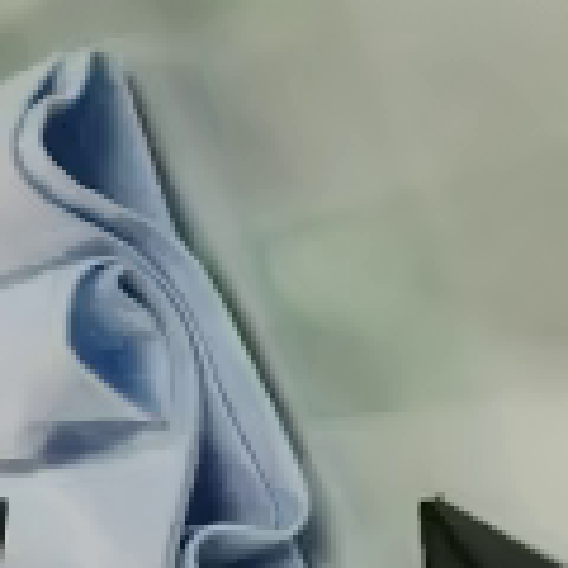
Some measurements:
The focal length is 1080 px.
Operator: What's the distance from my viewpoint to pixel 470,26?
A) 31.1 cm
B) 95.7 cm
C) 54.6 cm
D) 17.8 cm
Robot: D
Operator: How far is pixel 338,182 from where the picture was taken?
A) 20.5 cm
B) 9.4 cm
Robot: A
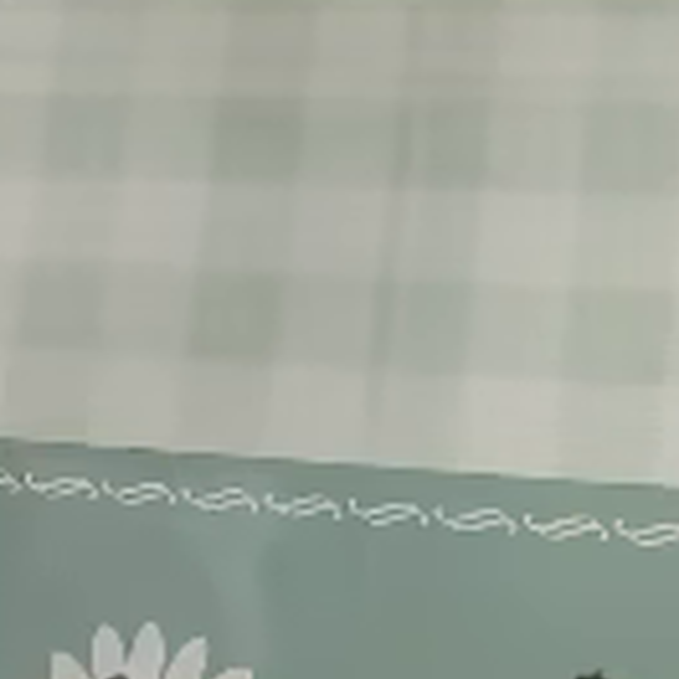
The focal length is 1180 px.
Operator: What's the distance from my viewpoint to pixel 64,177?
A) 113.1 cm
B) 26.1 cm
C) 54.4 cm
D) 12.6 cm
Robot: C
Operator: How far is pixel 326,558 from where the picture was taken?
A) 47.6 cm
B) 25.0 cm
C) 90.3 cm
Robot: A
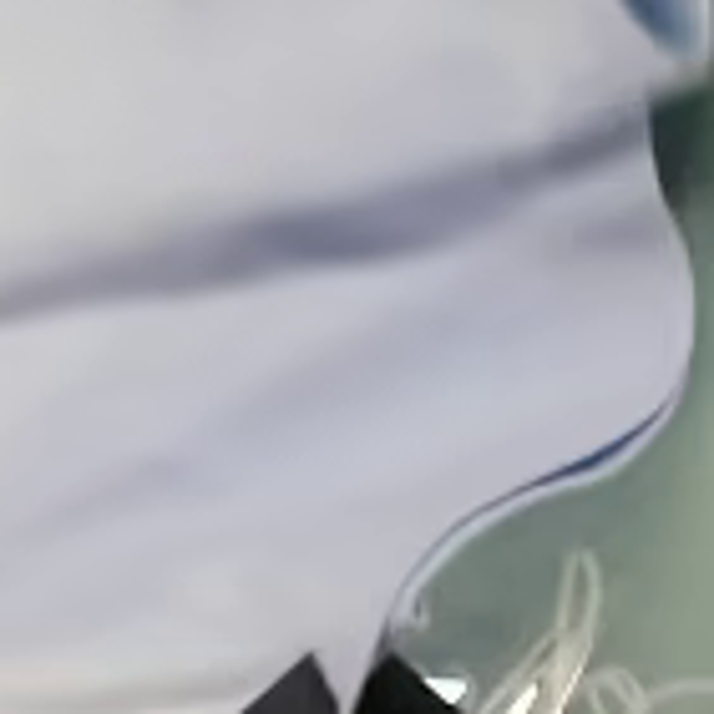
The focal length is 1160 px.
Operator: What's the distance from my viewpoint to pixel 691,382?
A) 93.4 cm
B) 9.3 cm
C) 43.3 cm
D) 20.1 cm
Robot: D
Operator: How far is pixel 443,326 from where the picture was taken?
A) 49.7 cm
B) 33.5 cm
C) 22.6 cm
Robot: C
